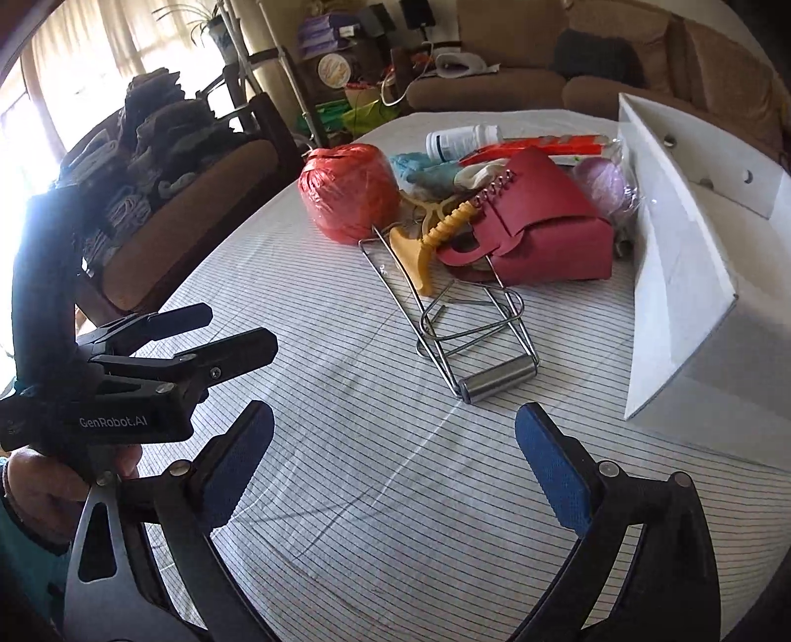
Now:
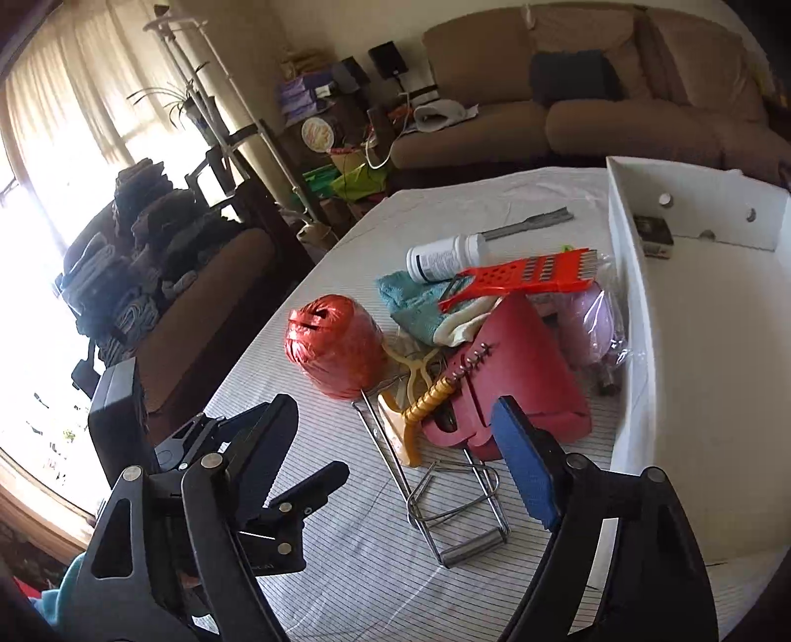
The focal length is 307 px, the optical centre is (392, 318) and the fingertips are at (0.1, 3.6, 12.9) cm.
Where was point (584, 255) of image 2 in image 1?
[597, 137]
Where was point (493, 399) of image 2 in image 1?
[518, 215]
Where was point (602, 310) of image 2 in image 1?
[615, 173]
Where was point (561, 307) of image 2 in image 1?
[576, 173]
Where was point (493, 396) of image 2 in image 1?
[518, 213]
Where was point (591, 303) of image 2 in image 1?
[604, 169]
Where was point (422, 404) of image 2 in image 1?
[442, 226]
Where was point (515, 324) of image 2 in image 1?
[537, 164]
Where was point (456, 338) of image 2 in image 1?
[478, 178]
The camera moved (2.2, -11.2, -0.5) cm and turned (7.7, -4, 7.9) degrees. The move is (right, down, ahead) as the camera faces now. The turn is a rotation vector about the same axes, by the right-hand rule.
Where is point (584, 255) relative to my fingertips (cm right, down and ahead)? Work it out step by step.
Same point in image 1: (597, 137)
Lens distortion: too large to triangulate
Depth: about 21.1 cm
Right of the camera: about 15.7 cm
Down from the camera: about -5.2 cm
Offset = (right, down, depth) - fingertips = (15.7, -5.2, 21.1) - (0.1, 3.6, 12.9) = (15.6, -8.8, 8.2) cm
Between the fingers? no
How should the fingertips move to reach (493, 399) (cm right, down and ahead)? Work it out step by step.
Same point in image 1: (518, 215)
Lens distortion: too large to triangulate
Depth: about 19.2 cm
Right of the camera: about 6.8 cm
Down from the camera: about 5.4 cm
Offset = (right, down, depth) - fingertips = (6.8, 5.4, 19.2) - (0.1, 3.6, 12.9) = (6.7, 1.8, 6.3) cm
Between the fingers? no
